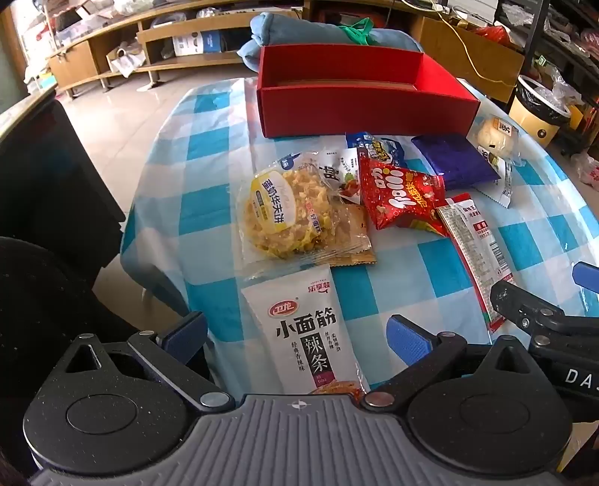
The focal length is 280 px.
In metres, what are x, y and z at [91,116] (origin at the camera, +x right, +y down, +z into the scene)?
(-0.994, -0.654, 0.947)

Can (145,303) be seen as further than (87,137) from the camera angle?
No

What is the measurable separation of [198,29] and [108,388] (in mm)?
1166

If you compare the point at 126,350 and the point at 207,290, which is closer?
the point at 126,350

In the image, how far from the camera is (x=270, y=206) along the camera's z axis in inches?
9.12

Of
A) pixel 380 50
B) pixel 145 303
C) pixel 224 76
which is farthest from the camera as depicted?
pixel 224 76

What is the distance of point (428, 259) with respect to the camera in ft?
0.788

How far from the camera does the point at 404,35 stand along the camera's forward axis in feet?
1.508

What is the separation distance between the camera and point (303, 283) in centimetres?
21.7

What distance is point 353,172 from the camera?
26.9 centimetres

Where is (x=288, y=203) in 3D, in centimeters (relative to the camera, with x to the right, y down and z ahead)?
(-0.8, -4.1, 22.8)

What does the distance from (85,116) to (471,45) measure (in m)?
1.686

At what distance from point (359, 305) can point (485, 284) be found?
0.388 ft

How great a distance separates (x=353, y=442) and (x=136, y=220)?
28.5cm

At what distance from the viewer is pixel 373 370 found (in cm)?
19.9

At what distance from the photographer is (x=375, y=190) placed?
9.86 inches

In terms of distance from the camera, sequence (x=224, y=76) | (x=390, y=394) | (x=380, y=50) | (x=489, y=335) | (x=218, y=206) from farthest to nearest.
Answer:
(x=224, y=76) → (x=380, y=50) → (x=218, y=206) → (x=489, y=335) → (x=390, y=394)

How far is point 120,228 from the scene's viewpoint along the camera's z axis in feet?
1.416

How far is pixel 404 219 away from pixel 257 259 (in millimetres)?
136

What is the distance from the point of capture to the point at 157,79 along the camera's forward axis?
3.254 ft

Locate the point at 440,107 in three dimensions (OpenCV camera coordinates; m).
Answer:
(0.175, -0.180, 0.283)

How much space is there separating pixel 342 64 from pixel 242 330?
16.94 inches

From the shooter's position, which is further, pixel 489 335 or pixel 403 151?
pixel 403 151
